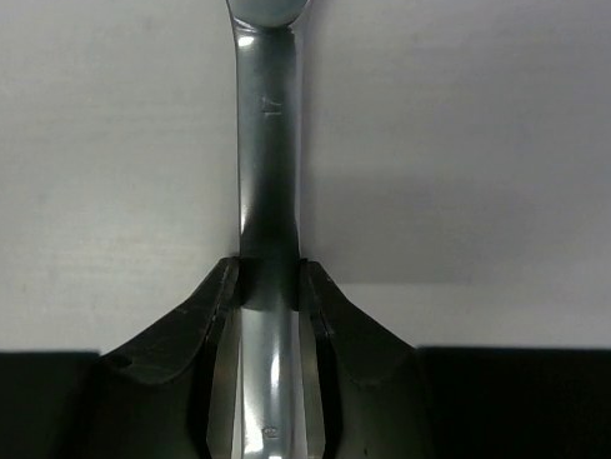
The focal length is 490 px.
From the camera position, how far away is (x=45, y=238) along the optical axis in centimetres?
14.4

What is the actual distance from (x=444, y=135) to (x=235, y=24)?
6.2 centimetres

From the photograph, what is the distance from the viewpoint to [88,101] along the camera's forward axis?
4.99 inches

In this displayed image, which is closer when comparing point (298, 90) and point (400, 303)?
point (298, 90)

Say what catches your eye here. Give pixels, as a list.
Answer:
- ring-ended wrench (273, 91)

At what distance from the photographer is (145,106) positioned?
12.8cm

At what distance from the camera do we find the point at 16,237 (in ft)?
0.47

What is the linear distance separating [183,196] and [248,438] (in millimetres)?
86

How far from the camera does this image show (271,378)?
157mm

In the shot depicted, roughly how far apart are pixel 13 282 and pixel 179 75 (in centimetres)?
8.6

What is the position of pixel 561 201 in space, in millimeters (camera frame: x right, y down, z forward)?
(72, -8, 143)

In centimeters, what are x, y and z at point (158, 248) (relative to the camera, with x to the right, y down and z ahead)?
(-4.4, 0.6, 14.6)

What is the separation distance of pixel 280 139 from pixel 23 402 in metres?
0.10

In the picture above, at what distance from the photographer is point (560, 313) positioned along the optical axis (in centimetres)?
16.0

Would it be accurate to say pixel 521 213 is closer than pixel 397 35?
No

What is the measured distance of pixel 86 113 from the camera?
0.13 meters

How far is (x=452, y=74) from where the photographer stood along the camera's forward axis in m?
0.13
